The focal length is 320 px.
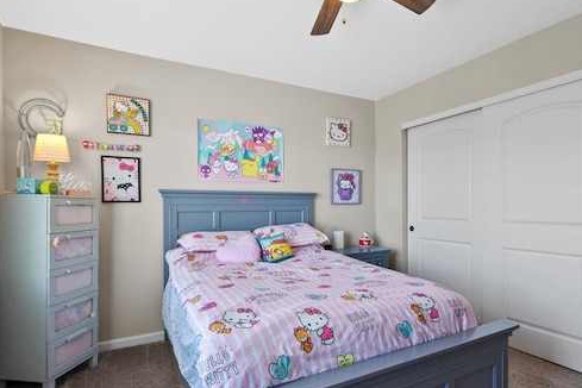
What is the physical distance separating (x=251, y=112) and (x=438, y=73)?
188cm

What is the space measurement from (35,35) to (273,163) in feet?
6.92

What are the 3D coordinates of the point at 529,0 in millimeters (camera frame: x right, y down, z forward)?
(1532, -1237, 2062)

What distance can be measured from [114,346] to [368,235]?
106 inches

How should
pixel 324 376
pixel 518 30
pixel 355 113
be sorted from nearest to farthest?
1. pixel 324 376
2. pixel 518 30
3. pixel 355 113

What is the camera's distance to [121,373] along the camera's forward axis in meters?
2.24

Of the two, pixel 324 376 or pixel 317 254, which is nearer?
pixel 324 376

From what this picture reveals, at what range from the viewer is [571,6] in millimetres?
2118

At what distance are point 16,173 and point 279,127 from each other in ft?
7.17

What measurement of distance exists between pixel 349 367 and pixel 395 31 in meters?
2.31

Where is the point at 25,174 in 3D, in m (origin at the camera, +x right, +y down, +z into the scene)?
(-1.76, -0.13, 2.21)

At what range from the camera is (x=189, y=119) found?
301 centimetres

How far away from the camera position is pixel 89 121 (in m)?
2.67

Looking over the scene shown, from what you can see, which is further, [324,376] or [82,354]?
[82,354]

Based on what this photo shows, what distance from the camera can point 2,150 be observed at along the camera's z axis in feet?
7.83

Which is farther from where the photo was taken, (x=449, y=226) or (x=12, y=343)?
(x=449, y=226)

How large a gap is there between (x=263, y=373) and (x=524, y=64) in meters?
2.87

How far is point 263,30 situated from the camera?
2450 mm

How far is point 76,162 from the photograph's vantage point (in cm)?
261

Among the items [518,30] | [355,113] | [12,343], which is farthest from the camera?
[355,113]

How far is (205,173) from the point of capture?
9.98ft

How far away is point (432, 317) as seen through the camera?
1.54 metres

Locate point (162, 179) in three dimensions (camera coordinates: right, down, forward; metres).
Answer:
(-1.13, -0.13, 2.88)
